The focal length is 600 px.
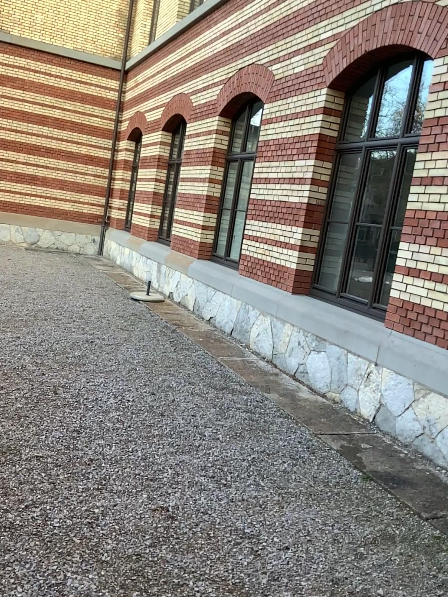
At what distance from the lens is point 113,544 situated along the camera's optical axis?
2.90 meters

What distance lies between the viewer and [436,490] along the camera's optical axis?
4.01 metres

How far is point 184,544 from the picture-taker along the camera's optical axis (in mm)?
2989

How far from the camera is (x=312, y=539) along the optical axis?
321cm

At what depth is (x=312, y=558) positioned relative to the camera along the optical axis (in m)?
3.02

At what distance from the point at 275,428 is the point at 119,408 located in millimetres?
1245

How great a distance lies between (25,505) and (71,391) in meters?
1.85

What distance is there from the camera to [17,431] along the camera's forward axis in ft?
13.3

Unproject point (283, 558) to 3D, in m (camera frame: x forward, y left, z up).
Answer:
(2.99, -0.29, -1.28)

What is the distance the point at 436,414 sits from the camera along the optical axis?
181 inches

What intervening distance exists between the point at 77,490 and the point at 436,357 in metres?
2.87

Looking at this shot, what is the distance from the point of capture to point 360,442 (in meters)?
4.70

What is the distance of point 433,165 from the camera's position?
16.1 ft

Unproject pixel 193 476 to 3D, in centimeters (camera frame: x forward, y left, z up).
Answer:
(375, 19, -110)

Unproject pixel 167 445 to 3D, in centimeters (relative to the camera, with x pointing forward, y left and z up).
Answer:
(418, 39, -102)

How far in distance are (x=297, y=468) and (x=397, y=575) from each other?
3.86 ft
